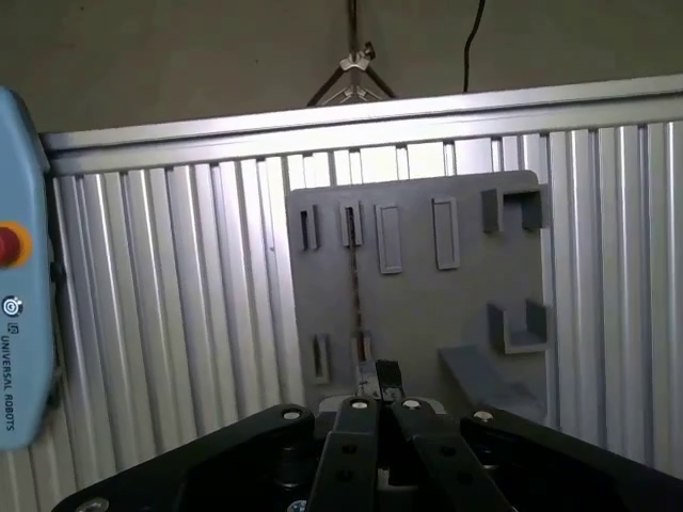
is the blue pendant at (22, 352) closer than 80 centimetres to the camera yes
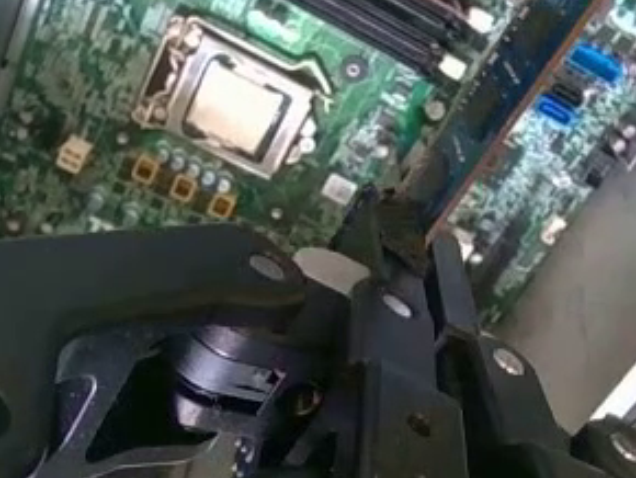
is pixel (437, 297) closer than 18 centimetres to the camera yes
